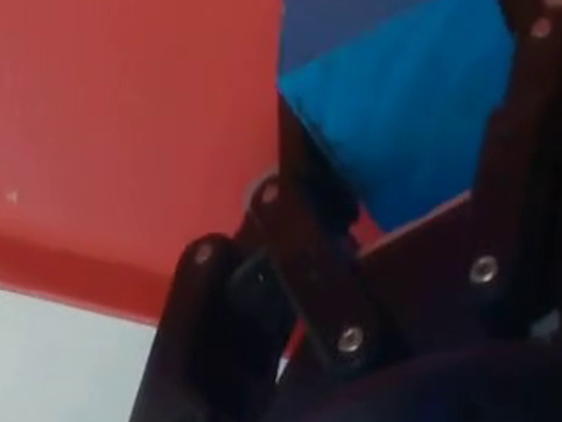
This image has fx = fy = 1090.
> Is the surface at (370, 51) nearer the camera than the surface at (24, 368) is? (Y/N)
Y.
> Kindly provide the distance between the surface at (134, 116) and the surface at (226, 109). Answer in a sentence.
As the crow flies, the surface at (134, 116) to the surface at (226, 109) is 2.6 centimetres.
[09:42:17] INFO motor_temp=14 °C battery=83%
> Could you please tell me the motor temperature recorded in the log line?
14 °C
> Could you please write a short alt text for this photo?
Dark gripper holding a blue object
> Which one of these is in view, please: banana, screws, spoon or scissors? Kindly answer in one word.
Screws
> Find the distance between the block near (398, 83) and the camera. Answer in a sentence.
The block near (398, 83) lies at roughly 22.5 centimetres from the camera.
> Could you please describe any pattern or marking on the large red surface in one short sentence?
It is mostly plain, with a small pale speck near the left edge.
